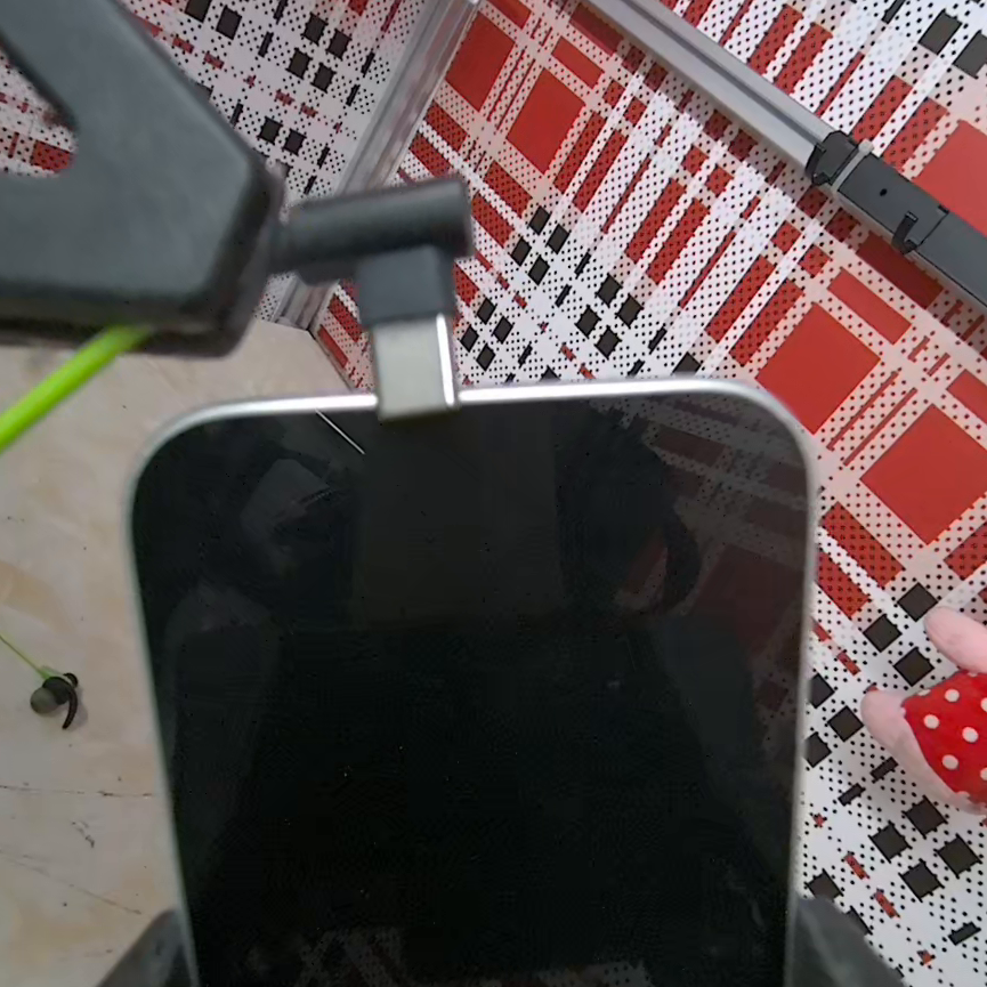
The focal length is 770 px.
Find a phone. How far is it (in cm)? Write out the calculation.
Location: (476, 616)
Endpoints: (173, 828), (793, 803)
Size in the image = sqrt((793 - 173)**2 + (828 - 803)**2) = 621 px
True size ~ 6.7 cm
Distance from the camera = focal length * true size / size in the image = 770 * 6.7 / 621 = 8.3 cm
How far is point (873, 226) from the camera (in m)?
0.56
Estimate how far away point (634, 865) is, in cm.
8.6
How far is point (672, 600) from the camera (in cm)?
8.1
